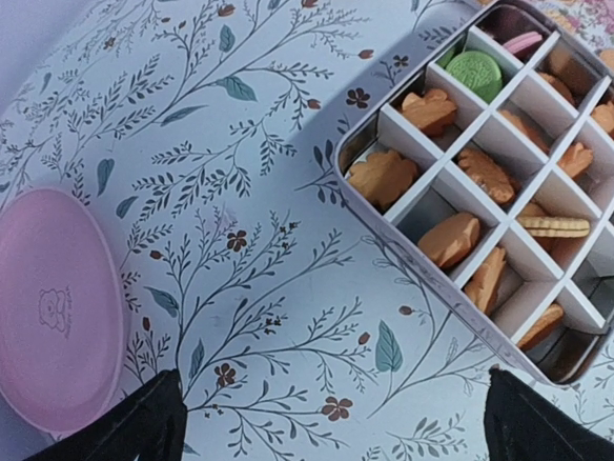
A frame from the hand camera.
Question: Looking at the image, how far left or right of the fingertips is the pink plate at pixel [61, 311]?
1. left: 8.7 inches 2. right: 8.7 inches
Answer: 1. left: 8.7 inches

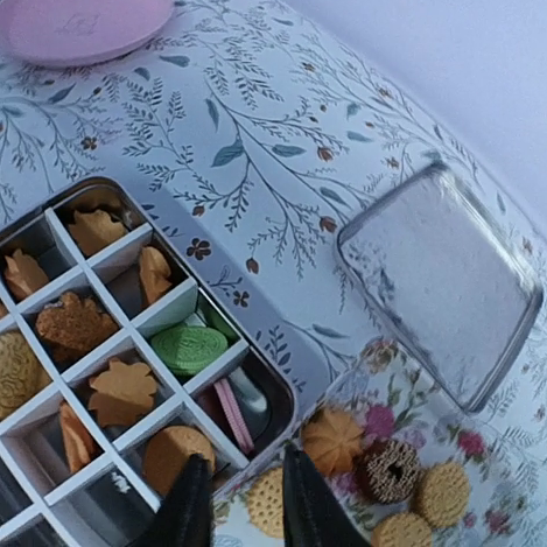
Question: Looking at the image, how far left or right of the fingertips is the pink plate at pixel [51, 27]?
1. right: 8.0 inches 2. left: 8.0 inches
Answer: 2. left: 8.0 inches

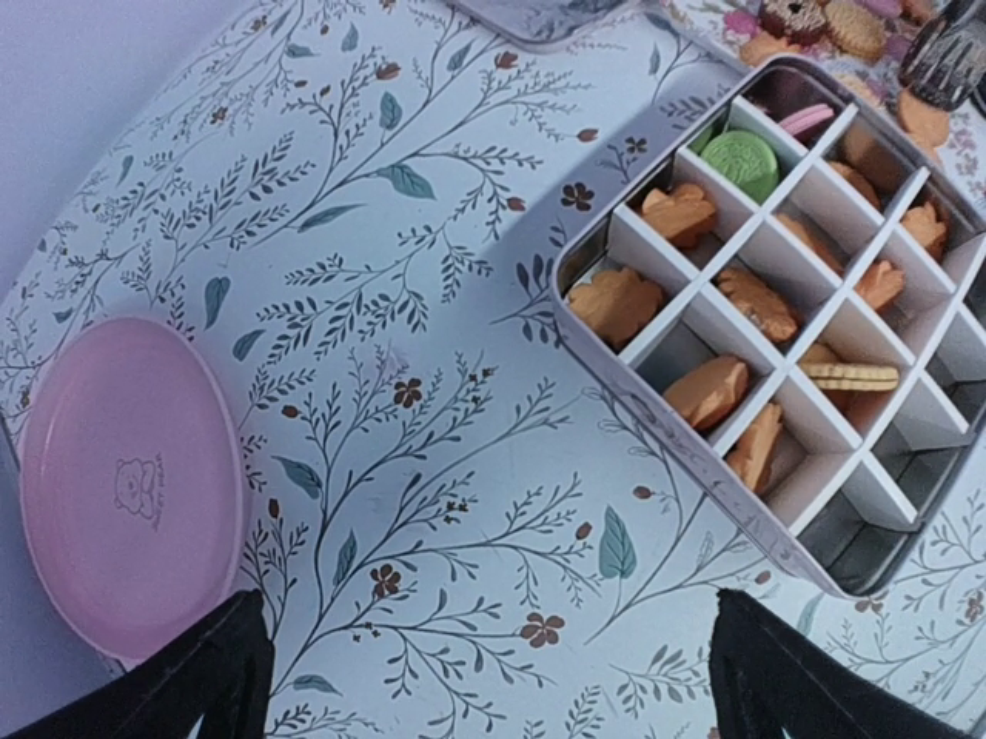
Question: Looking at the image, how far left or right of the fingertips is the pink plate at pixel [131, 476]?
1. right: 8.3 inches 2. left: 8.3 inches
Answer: 2. left: 8.3 inches

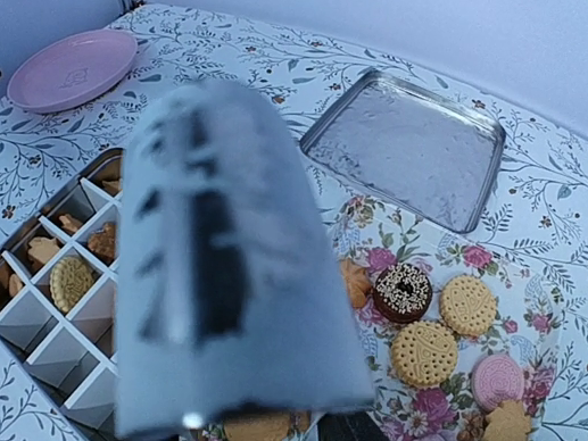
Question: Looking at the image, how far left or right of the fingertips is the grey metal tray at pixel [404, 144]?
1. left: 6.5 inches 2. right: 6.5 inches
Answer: 2. right: 6.5 inches

